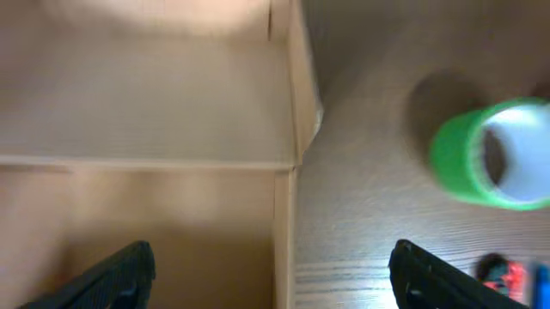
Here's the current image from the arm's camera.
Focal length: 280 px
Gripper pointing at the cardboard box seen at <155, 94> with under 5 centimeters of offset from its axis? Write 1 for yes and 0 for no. 0
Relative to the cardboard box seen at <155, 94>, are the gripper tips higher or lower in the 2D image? lower
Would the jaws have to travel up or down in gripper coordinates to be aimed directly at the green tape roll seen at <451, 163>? down
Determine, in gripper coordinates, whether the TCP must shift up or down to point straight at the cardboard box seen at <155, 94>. up
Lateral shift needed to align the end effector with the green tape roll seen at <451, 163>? 15.7 centimeters right
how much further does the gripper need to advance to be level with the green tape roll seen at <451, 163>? 14.8 centimeters
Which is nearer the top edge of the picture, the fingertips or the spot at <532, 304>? the fingertips
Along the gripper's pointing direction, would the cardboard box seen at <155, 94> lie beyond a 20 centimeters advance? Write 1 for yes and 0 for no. 0
